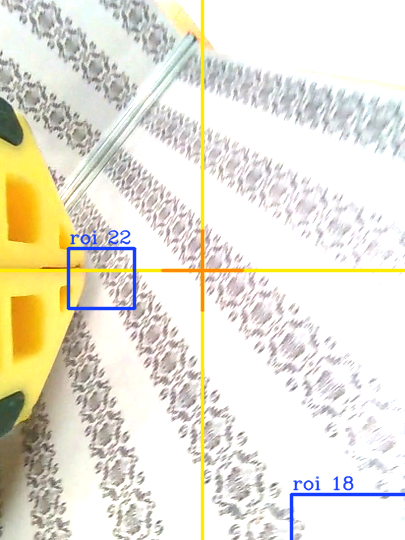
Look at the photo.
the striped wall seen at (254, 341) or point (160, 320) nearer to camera the striped wall seen at (254, 341)
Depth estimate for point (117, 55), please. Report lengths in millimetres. 819 millimetres
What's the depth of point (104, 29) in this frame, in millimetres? 784 millimetres
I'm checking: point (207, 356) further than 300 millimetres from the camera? yes
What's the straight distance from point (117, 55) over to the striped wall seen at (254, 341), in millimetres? 702 millimetres
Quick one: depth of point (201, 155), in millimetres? 681 millimetres
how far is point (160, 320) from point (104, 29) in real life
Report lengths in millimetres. 626 millimetres
